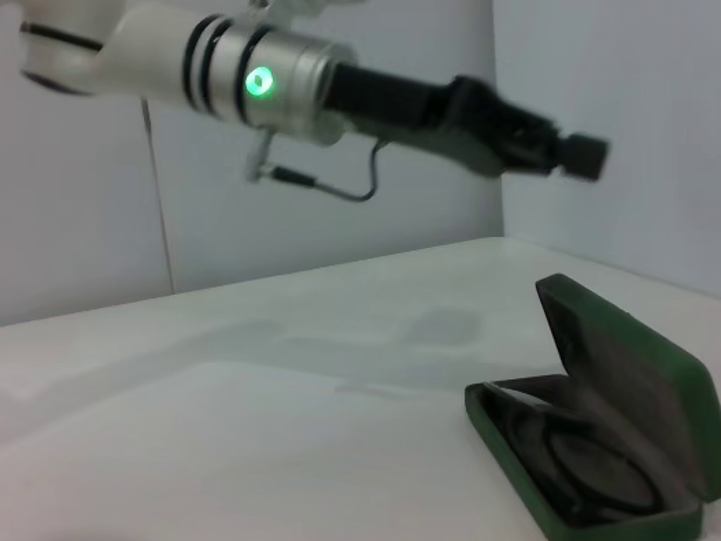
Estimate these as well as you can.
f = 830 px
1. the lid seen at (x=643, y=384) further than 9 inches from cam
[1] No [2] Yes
2
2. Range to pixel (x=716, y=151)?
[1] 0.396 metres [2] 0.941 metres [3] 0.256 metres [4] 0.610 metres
4
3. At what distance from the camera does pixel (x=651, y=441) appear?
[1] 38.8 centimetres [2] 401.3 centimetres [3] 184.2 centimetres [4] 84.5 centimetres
1
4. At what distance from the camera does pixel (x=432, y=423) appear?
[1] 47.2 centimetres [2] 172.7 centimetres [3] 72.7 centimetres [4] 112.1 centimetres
1
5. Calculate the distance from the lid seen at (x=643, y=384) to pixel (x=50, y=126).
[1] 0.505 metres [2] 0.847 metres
1
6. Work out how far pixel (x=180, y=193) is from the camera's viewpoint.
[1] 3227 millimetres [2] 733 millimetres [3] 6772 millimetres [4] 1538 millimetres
2
